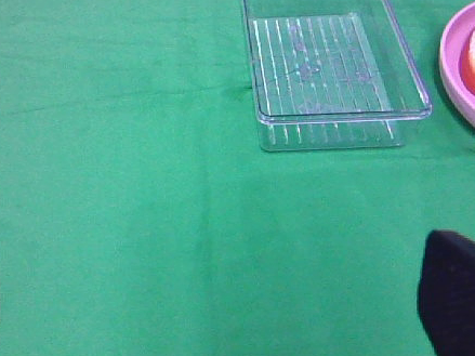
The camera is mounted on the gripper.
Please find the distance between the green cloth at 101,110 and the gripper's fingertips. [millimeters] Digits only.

371

